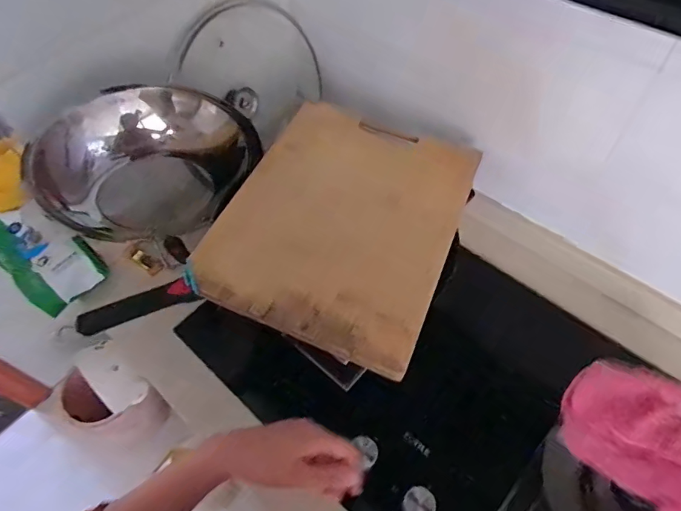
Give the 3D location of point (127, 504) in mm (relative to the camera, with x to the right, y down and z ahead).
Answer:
(-189, 220, 408)

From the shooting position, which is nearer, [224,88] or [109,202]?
[109,202]

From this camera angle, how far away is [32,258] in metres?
0.764

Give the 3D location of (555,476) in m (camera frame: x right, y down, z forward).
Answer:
(0.267, 0.274, 0.598)

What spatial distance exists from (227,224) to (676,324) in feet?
2.288

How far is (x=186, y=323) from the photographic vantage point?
737mm

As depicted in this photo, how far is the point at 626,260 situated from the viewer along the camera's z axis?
2.628ft

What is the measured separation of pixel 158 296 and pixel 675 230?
2.525 feet

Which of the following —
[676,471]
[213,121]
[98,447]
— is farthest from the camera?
[98,447]

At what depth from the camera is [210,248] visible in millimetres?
592

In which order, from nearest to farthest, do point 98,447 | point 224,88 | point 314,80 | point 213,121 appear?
point 213,121 < point 224,88 < point 314,80 < point 98,447

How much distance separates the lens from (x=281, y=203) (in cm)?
64.7

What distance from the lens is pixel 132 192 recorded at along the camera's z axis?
27.95 inches

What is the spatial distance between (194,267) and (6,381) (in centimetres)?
131.2

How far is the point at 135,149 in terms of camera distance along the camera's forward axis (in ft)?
2.106

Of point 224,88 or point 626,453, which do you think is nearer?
point 626,453

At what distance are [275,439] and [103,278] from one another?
0.500m

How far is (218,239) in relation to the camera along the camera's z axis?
0.601 m

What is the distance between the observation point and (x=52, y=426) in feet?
4.310

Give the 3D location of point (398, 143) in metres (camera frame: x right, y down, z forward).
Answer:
(0.088, -0.174, 0.733)

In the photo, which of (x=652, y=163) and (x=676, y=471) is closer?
(x=676, y=471)

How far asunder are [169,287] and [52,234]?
1.145ft

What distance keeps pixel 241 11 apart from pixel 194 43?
96mm
